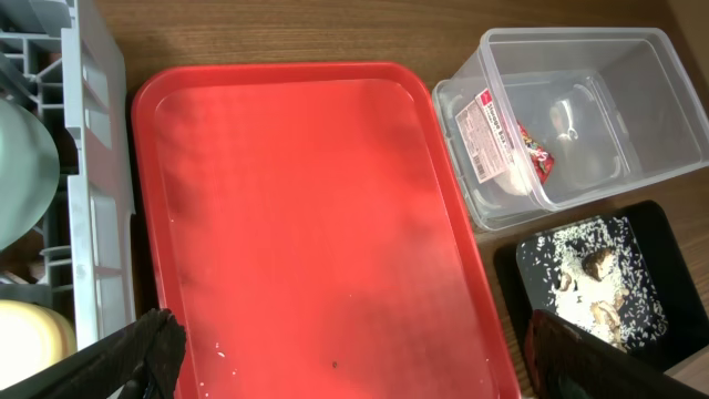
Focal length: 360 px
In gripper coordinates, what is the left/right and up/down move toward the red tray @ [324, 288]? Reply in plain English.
Aligning the claw with the red tray @ [324, 288] in the end effector's frame takes 2.8 cm to the left and 14.5 cm down.

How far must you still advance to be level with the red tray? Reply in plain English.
Only counting the approach direction, the red tray is forward of the fingertip plane by 18.9 cm.

